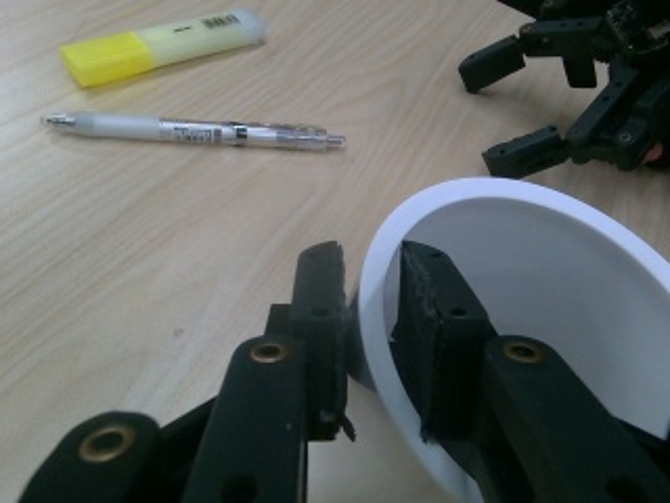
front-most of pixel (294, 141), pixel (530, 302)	Pixel (530, 302).
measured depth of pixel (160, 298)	180 millimetres.
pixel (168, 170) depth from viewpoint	218 millimetres.
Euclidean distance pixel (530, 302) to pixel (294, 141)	153 millimetres.
